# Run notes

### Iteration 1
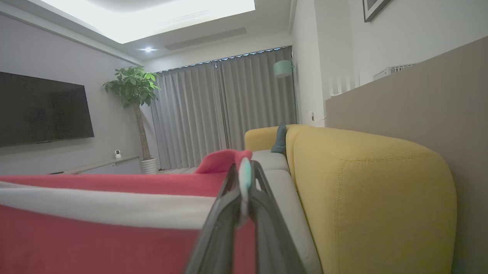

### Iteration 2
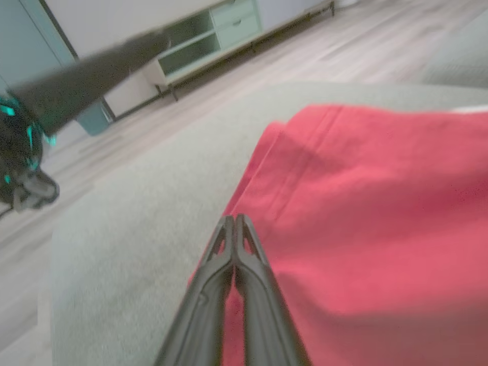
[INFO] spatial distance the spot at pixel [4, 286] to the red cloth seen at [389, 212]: 1.2 metres
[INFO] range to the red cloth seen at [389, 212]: 0.1 metres
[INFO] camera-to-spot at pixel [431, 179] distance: 0.1 metres
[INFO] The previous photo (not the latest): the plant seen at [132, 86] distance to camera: 3.2 metres
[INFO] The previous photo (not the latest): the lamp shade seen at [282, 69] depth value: 3.1 metres
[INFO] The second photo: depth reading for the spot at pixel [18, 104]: 0.1 metres
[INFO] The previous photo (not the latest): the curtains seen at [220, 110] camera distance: 3.9 metres
